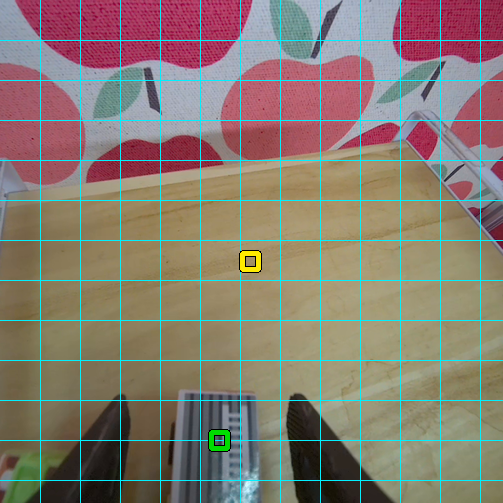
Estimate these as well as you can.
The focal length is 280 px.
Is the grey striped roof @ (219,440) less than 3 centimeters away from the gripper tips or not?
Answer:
Yes
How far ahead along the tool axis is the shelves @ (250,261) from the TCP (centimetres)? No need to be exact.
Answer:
Projected onto the approach axis, the distance from the fingertips to the shelves @ (250,261) comes to 7 centimeters.
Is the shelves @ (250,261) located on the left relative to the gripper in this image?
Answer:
No
